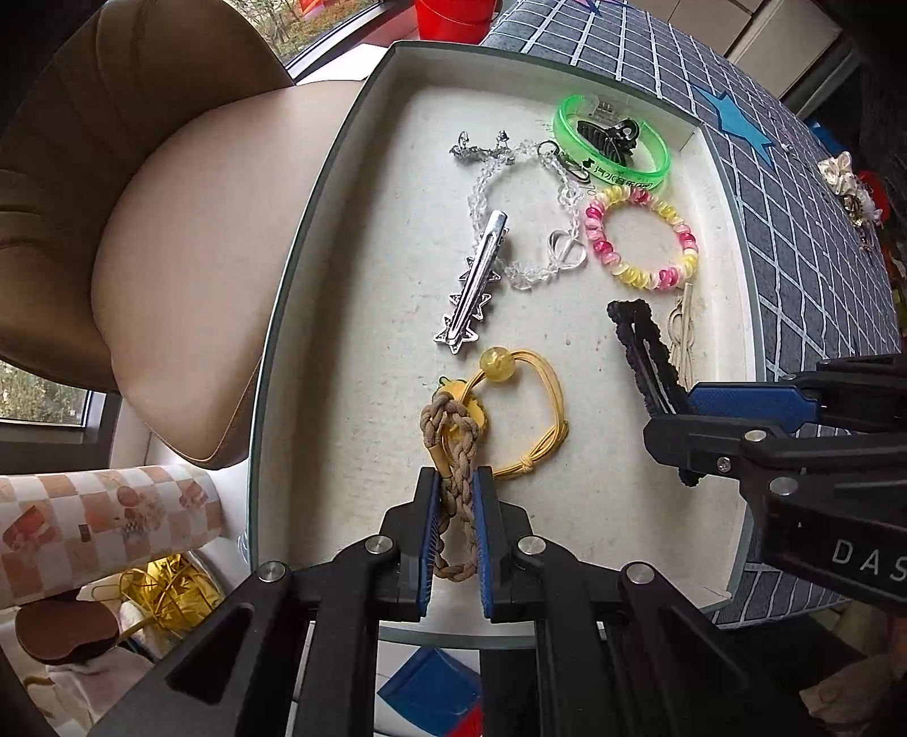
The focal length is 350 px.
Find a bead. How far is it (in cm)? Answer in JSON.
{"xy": [499, 364], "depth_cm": 13.2}
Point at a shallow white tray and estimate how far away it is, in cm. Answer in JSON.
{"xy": [351, 369], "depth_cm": 13.8}
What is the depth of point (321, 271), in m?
0.131
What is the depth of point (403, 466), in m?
0.135
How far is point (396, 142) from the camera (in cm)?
15.3
